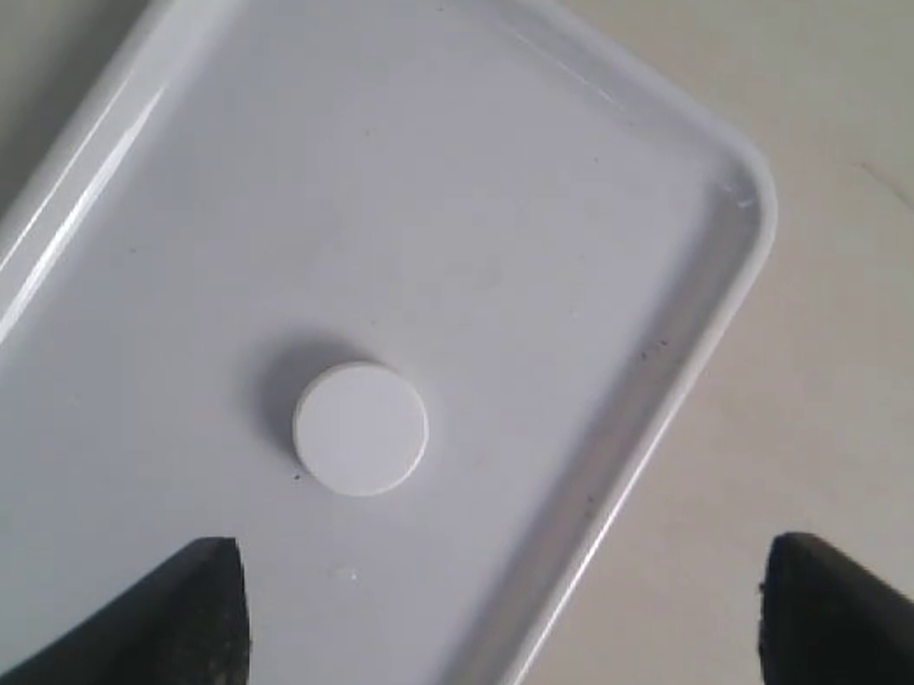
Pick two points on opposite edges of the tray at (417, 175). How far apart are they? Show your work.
Real span ≈ 19.8 cm
Opposite edges: (12, 208), (595, 546)
Span in the image = √((595 - 12)² + (546 - 208)²) = 674 px
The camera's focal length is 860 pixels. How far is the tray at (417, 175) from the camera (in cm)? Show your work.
Distance from the camera = focal length × real span / span in the image = 860 × 19.8 / 674 = 25.3 cm
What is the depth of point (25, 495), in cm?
25.0
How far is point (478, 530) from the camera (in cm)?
27.2
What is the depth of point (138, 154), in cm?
25.6
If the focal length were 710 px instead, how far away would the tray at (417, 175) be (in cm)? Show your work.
Distance from the camera = focal length × real span / span in the image = 710 × 19.8 / 674 = 20.9 cm
